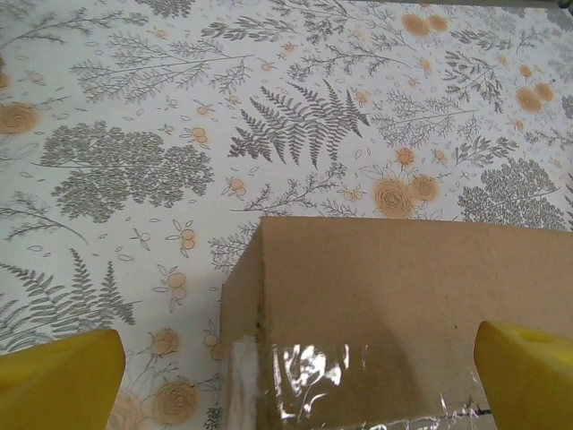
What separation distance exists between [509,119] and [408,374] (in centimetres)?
44.1

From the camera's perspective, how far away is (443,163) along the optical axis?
0.38m

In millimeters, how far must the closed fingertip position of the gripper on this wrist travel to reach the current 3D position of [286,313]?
16

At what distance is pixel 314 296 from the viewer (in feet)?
0.38

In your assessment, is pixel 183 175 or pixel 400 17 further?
pixel 400 17

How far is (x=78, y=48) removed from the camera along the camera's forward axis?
1.027 feet

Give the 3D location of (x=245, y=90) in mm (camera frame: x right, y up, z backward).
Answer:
(-43, 124, -345)

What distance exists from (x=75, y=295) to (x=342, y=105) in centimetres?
29.9

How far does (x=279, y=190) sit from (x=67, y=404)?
0.828ft

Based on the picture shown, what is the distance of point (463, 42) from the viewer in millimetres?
473

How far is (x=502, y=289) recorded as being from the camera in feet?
0.45

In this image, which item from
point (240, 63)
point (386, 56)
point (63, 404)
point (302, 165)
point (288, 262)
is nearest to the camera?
point (63, 404)

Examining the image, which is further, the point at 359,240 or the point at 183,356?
the point at 183,356

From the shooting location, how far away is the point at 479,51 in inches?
18.70

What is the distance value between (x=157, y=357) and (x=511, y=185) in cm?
40.3

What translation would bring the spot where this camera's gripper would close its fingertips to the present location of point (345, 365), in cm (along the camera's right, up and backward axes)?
(1.6, -1.3, -1.6)

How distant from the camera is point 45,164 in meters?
0.27

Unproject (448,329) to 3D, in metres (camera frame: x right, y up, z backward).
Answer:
(0.057, -0.040, -0.123)

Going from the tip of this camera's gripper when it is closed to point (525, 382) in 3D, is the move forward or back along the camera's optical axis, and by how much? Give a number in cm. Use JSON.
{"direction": "back", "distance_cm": 2.0}

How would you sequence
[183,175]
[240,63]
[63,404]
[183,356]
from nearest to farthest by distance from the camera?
[63,404]
[183,356]
[183,175]
[240,63]

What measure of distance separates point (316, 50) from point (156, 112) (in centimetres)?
19.4

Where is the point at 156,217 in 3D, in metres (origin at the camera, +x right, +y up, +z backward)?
(-0.106, -0.001, -0.277)

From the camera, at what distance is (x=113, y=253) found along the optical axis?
259 millimetres

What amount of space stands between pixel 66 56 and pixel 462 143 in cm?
41.3

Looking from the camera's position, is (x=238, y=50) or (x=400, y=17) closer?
(x=238, y=50)

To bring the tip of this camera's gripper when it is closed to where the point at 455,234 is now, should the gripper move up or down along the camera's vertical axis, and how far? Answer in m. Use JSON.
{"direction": "up", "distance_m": 0.027}

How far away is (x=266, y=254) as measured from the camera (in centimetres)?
11.5
